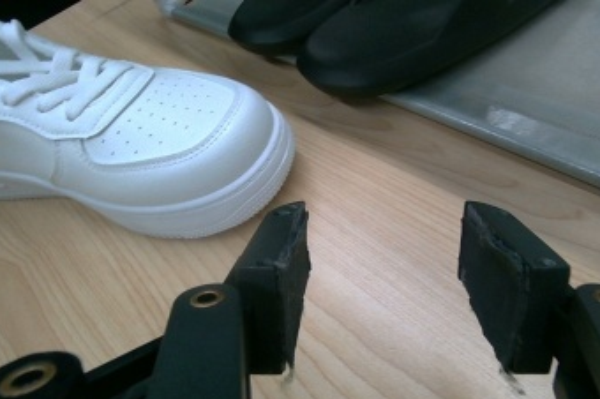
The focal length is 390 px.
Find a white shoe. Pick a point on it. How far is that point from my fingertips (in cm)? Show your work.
Where the fingertips would meet: pixel (384, 233), depth: about 11.2 cm
White shoe: pixel (157, 143), depth: about 19.1 cm
Ahead = object depth - fingertip depth = 19.1 - 11.2 = 7.9 cm
Right of the fingertips: about -10.6 cm
Down from the fingertips: about -4.0 cm
Straight-line distance = sqrt(ahead^2 + right^2 + down^2) = sqrt(7.9^2 + (-10.6)^2 + (-4.0)^2) = 13.8 cm
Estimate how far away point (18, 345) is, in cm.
20.3
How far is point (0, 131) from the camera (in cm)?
19.5
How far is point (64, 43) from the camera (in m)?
0.406
